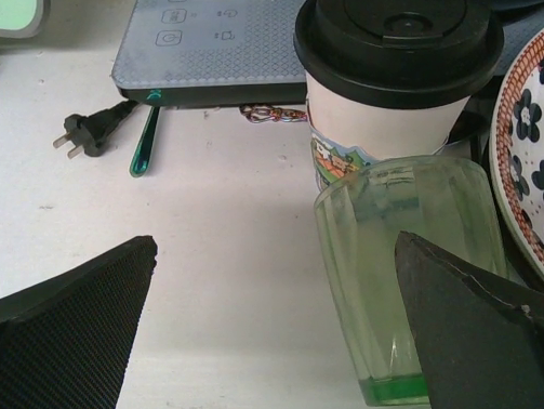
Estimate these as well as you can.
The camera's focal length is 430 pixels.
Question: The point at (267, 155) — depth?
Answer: 289 millimeters

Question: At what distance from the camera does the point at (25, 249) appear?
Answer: 258 millimeters

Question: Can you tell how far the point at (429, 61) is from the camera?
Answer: 158 millimeters

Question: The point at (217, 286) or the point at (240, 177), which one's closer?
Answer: The point at (217, 286)

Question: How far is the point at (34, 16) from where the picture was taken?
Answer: 295 millimeters

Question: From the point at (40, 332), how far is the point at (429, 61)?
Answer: 151 millimeters

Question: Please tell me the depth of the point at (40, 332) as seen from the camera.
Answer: 81 millimeters

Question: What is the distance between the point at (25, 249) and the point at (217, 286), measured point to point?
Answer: 123 millimeters

